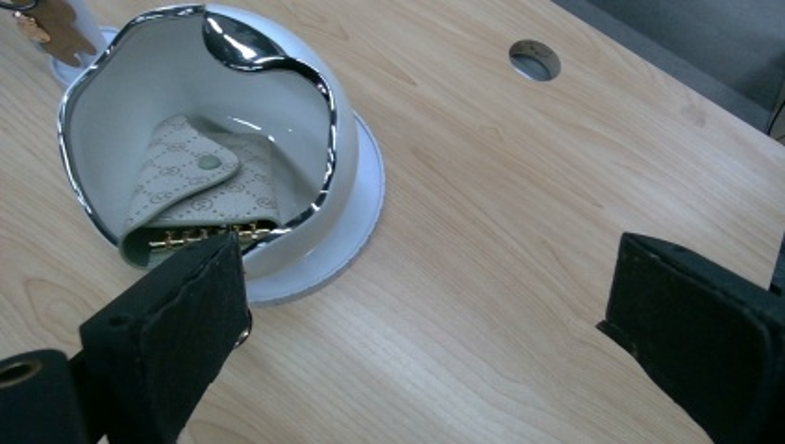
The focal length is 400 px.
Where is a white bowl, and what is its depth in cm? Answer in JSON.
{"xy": [252, 87], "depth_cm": 23.4}
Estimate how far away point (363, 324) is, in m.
0.248
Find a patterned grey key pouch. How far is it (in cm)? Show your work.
Pixel: (206, 187)
Endpoints: (136, 186), (279, 220)
Apparent size = √((279 - 136)² + (220 - 186)²) = 147 px
Real size ≈ 6.4 cm
Distance from the camera = focal length × real size / apparent size = 400 × 6.4 / 147 = 17.4 cm
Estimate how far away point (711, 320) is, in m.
0.066
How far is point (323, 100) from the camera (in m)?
0.184
